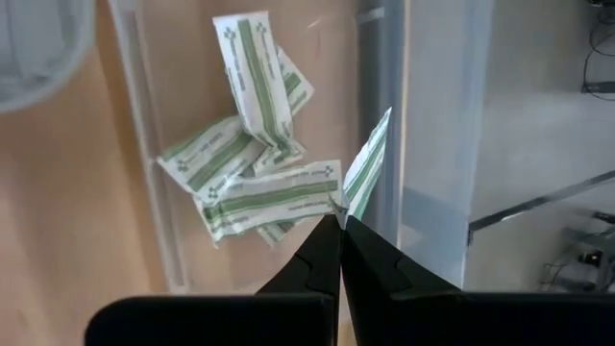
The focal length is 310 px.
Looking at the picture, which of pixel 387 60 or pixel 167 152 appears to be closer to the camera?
pixel 167 152

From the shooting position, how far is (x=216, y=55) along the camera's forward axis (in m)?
0.16

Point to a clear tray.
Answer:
[144,153]

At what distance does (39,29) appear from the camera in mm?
118

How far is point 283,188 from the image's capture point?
178mm

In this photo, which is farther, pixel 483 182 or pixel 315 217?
pixel 483 182

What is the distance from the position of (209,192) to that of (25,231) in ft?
0.25

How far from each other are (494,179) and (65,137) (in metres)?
1.30

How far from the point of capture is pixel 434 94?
0.24 meters

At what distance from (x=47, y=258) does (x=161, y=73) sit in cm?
9.8

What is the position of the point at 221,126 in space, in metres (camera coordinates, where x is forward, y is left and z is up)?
(0.157, 0.047, 0.024)

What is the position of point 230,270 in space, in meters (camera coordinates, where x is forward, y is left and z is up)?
(0.186, 0.051, -0.059)

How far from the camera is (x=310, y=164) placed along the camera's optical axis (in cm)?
18.2

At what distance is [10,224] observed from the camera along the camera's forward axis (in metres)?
0.13

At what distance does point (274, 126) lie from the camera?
0.17 m

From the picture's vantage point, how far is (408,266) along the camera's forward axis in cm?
6.8

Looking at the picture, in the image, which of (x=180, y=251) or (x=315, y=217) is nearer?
(x=180, y=251)

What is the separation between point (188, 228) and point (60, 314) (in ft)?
0.22
